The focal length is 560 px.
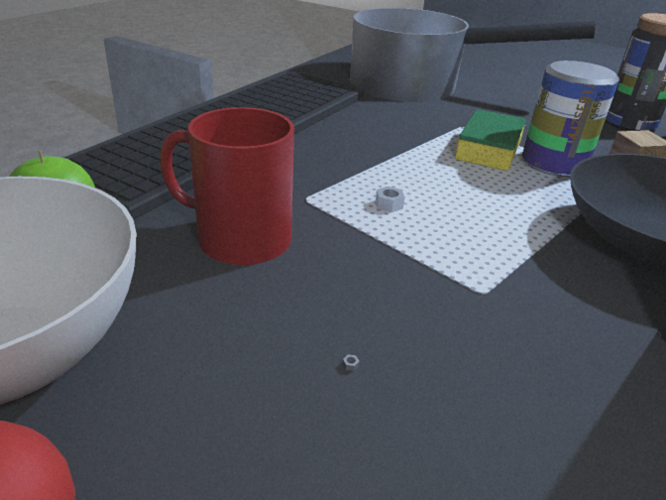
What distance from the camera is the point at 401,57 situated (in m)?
0.78

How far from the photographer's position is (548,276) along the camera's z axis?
0.48 metres

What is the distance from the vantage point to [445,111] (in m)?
0.80

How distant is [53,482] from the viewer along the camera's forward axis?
236mm

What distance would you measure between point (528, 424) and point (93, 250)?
0.32m

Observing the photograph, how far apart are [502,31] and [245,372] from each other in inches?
25.29

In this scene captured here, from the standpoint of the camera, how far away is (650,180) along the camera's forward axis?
58.1 centimetres

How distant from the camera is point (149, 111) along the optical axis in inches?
98.54

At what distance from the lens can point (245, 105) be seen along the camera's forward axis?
72.2 centimetres

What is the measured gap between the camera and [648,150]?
62.7cm

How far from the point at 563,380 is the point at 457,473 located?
0.373 feet

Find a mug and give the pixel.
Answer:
(238,183)

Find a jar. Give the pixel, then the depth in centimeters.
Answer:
(650, 70), 72.2 centimeters

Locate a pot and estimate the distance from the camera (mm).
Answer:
(429, 55), 783 mm

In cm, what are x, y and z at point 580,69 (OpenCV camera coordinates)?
(26.2, -19.1, 60.3)

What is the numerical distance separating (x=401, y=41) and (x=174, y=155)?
36.9 centimetres

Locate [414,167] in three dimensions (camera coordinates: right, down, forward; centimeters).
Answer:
(9.2, -9.4, 63.6)
